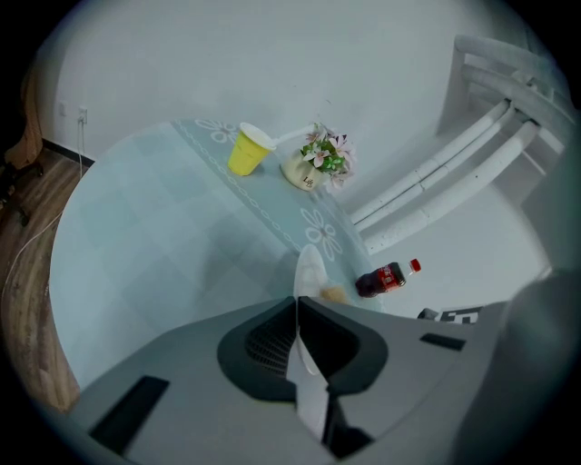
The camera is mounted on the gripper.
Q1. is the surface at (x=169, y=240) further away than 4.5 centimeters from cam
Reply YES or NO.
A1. YES.

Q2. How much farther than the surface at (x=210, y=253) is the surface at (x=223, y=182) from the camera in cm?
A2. 6.7 centimeters.

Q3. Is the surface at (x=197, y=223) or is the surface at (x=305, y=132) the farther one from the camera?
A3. The surface at (x=305, y=132).

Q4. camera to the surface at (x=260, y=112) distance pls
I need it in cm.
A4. 47.6 centimeters.

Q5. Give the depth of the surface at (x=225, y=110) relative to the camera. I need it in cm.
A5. 43.8 centimeters.

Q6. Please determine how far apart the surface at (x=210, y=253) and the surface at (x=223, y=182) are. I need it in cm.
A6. 12.6 centimeters.

